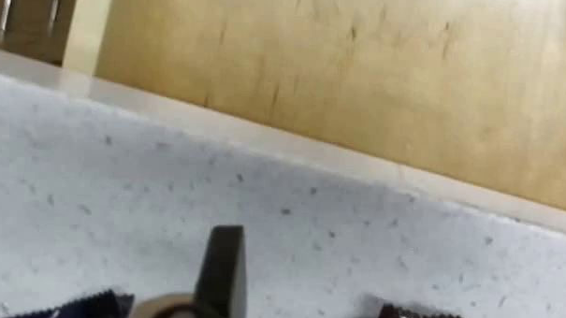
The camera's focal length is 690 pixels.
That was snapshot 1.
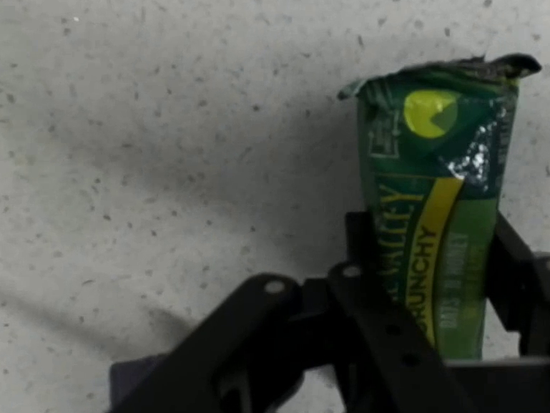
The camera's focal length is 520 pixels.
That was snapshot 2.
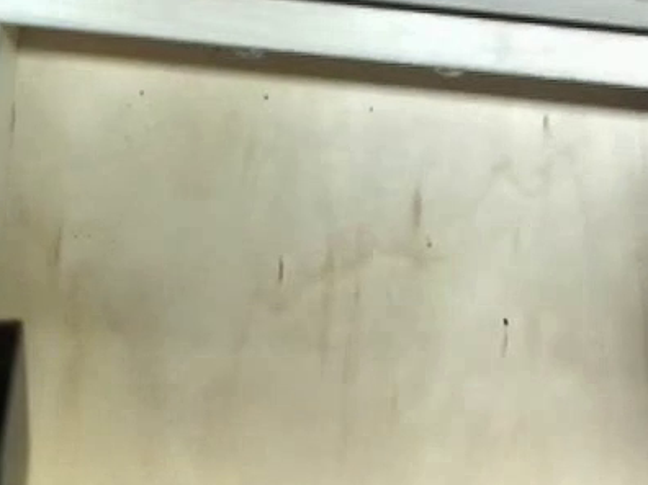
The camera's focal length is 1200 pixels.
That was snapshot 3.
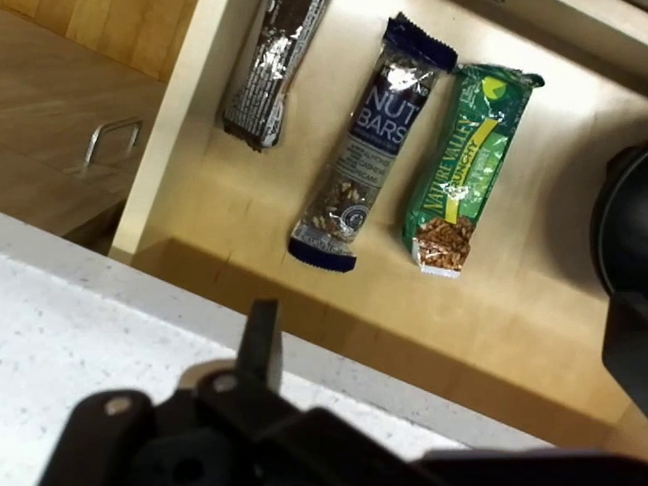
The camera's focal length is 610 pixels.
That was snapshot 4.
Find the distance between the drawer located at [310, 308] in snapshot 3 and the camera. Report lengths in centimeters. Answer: 38.3 cm
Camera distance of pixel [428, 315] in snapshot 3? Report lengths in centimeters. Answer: 39.0 cm
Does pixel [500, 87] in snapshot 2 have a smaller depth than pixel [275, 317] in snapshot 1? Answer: yep
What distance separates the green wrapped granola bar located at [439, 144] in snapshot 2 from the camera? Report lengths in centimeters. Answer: 12.5 cm
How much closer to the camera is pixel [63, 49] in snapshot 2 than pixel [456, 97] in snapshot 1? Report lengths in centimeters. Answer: 19.0 cm
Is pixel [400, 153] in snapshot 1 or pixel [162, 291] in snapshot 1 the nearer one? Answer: pixel [162, 291] in snapshot 1
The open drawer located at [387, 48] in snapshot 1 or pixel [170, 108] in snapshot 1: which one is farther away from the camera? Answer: the open drawer located at [387, 48] in snapshot 1
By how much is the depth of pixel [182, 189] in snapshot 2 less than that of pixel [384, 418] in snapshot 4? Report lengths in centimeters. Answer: 8.0 cm
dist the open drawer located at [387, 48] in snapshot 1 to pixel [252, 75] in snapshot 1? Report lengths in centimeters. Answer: 7.1 cm
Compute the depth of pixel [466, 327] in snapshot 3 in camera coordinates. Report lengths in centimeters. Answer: 39.3 cm
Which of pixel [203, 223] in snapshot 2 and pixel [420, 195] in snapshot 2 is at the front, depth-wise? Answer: pixel [420, 195] in snapshot 2
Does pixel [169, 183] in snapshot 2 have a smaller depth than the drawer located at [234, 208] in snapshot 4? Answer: yep
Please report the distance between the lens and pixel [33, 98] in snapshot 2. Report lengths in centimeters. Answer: 17.7 cm
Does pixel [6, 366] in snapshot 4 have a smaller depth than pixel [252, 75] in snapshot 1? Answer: yep
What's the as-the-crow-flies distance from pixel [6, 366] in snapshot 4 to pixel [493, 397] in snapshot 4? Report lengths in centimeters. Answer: 30.5 cm
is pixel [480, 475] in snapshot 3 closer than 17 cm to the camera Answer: nope
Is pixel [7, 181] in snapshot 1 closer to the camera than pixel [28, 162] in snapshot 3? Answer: yep
